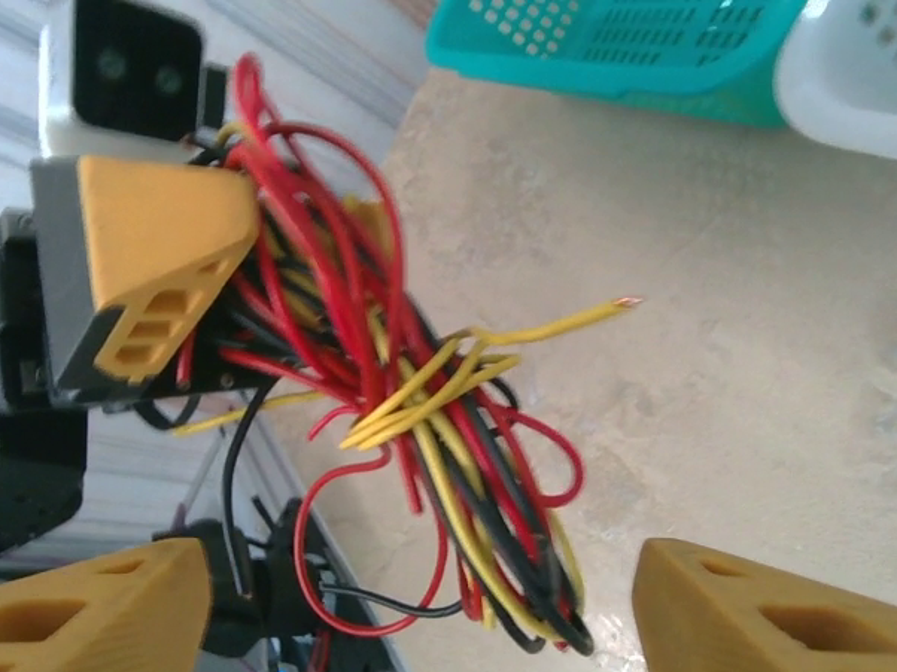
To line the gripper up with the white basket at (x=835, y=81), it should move 5.9 inches right and 2.6 inches up.
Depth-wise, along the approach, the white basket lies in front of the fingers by 6.6 inches.
